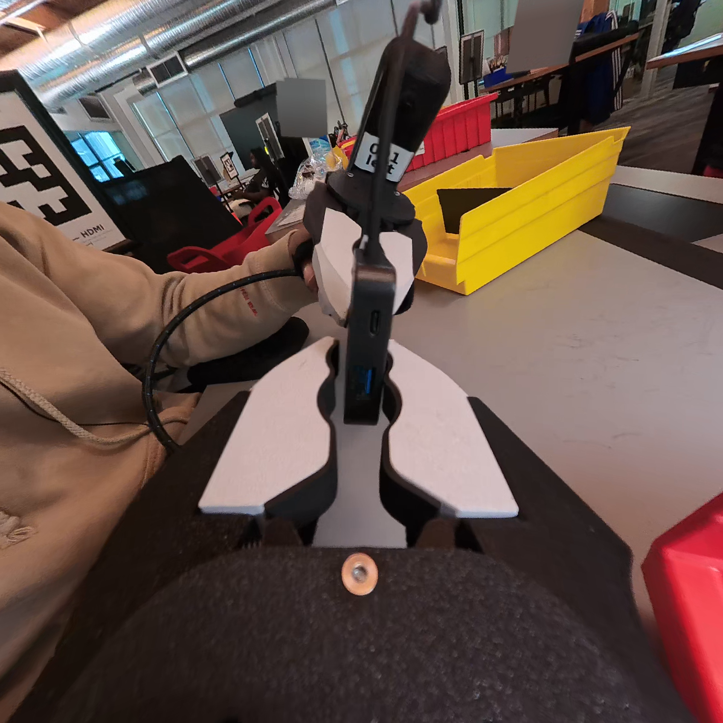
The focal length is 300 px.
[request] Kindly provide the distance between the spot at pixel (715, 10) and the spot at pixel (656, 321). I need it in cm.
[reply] 642.0 centimetres
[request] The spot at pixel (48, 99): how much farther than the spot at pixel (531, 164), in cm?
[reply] 390.2 centimetres
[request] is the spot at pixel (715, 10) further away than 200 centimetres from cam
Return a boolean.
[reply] True
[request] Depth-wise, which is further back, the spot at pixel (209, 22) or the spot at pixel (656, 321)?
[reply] The spot at pixel (209, 22)
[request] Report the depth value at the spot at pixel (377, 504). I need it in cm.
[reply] 21.7 centimetres
